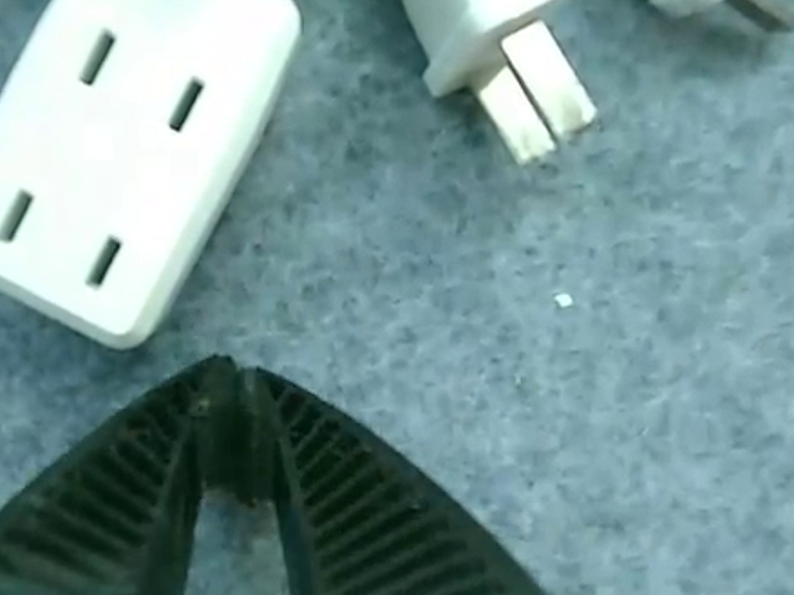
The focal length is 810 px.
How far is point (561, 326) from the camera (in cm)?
12.4
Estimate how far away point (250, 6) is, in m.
0.10
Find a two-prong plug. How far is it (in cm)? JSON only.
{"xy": [476, 0], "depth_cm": 10.3}
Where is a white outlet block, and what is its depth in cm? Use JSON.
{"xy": [123, 131], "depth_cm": 10.2}
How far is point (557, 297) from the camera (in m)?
0.12
